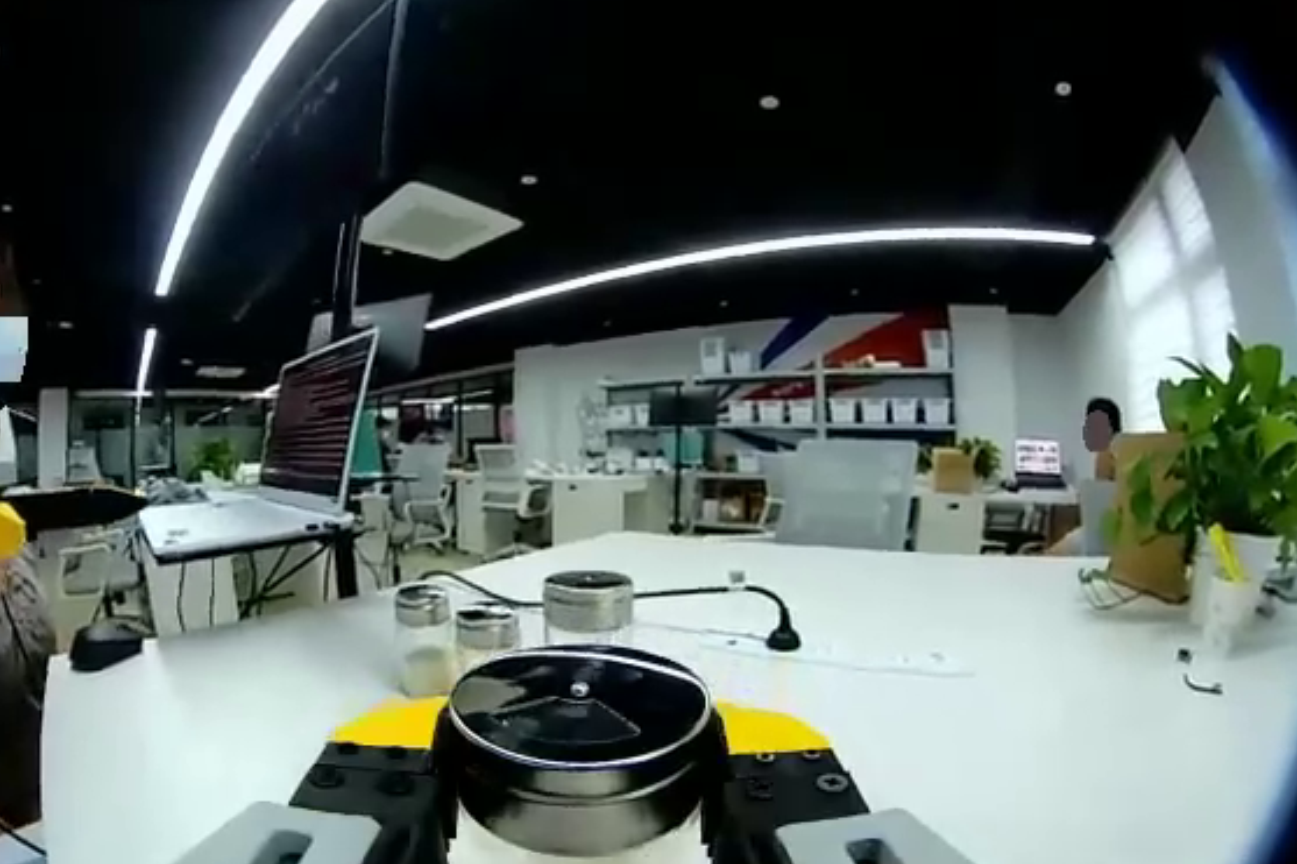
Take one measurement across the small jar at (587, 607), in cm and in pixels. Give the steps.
Real size ≈ 5.2 cm
Opposite edges: (543, 607), (632, 607)
Size in pixels = 632 - 543 = 89 px
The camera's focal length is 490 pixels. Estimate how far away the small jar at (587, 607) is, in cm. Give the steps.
Depth = focal length * real size / size in pixels = 490 * 5.2 / 89 = 28.6 cm
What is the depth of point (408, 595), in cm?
37.6
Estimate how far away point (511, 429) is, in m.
5.882
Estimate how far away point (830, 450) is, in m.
1.429
